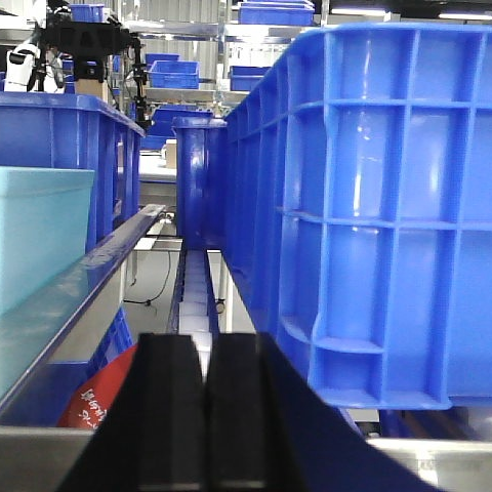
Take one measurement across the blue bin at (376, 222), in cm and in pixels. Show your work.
True size ≈ 16.9 cm
Edge pixels: (376, 25), (376, 407)
Apparent size = 407 - 25 = 382 px
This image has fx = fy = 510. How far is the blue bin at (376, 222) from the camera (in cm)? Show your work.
Depth = focal length * true size / apparent size = 510 * 16.9 / 382 = 22.6 cm
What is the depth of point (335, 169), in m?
0.225
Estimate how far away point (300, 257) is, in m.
0.257
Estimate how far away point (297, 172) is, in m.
0.258
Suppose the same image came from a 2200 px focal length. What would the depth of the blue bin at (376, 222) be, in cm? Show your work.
Depth = focal length * true size / apparent size = 2200 * 16.9 / 382 = 97.3 cm
